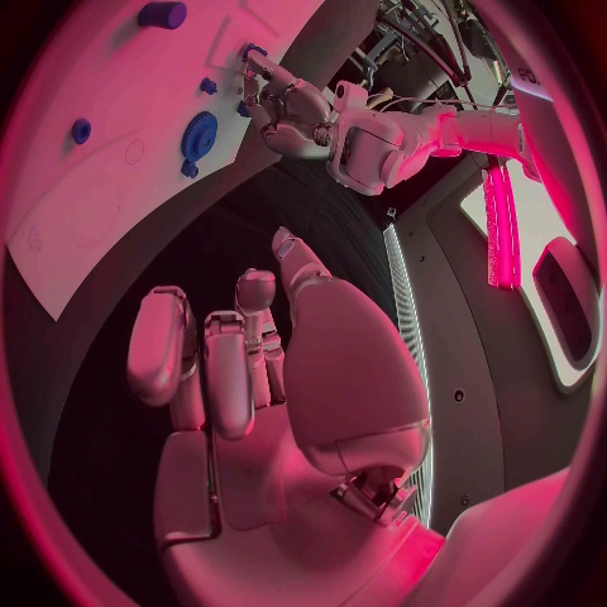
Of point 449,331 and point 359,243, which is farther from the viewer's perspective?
point 359,243

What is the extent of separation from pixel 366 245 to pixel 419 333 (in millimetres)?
1036

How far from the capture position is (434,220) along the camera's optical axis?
6.264 ft

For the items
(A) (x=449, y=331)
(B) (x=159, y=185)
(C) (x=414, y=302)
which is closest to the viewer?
(B) (x=159, y=185)

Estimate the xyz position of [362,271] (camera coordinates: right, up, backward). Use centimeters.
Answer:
(64.0, 25.5, -162.0)

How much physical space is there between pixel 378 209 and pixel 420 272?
1509mm

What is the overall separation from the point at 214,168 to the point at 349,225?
1.827 metres

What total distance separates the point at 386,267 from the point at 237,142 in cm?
243.0

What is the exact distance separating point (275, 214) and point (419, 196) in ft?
9.736

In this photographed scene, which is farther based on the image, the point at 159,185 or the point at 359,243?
the point at 359,243

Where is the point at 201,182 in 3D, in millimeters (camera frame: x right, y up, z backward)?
(-198, 199, -286)

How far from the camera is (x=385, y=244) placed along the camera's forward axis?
273.0 centimetres

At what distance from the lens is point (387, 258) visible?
8.192 ft

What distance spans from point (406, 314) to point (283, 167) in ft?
6.001

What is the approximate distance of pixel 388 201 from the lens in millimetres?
2760

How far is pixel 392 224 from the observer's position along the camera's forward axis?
114.05 inches

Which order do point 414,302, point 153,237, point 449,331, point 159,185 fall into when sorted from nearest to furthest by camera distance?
point 159,185, point 153,237, point 449,331, point 414,302

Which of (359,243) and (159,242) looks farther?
(359,243)

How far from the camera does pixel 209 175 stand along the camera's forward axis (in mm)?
294

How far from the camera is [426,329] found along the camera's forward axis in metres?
1.461

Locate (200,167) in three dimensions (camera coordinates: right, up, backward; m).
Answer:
(-0.170, 0.189, -0.234)

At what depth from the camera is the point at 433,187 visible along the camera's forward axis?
2.175 m

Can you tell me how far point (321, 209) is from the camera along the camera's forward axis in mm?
1536
